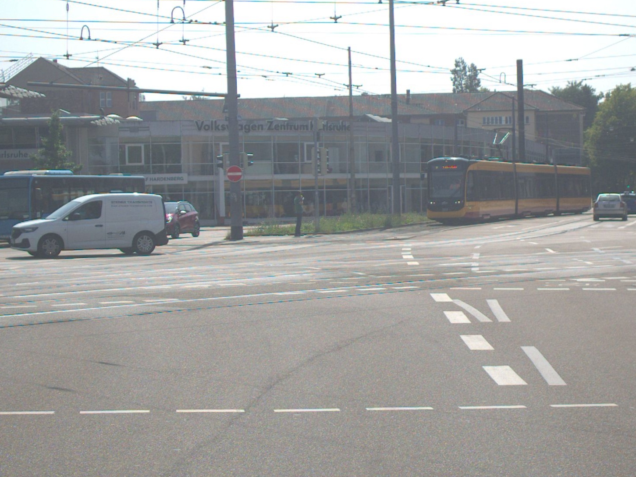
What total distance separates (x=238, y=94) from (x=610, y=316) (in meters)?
37.4

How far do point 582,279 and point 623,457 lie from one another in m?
16.6

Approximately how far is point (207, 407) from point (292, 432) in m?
1.35

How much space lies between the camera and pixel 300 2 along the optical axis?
29.7 meters

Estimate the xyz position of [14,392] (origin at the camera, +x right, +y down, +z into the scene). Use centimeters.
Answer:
(-245, 123, 1212)

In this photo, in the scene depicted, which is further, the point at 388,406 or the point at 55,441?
the point at 388,406

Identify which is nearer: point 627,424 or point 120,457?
point 120,457

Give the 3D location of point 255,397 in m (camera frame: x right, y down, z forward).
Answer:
(-0.49, 1.26, 11.95)

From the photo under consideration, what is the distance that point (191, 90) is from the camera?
56041mm

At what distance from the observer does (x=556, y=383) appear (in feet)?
42.1

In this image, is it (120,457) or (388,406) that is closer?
(120,457)

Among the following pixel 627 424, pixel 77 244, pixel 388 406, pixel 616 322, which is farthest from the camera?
pixel 77 244

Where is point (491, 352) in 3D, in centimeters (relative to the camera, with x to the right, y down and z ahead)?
(175, 115, 1522)

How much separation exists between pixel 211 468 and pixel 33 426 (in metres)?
2.11

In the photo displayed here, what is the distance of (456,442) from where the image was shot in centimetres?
974

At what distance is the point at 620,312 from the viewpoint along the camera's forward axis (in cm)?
1971

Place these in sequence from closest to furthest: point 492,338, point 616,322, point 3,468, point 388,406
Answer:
point 3,468 → point 388,406 → point 492,338 → point 616,322

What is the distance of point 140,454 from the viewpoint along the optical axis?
9.26 metres

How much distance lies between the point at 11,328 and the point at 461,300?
672cm

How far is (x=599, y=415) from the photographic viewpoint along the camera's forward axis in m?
10.9

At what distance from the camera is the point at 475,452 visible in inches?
367

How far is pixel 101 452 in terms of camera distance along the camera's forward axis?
9.27 m

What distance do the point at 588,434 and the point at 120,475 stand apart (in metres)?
3.37
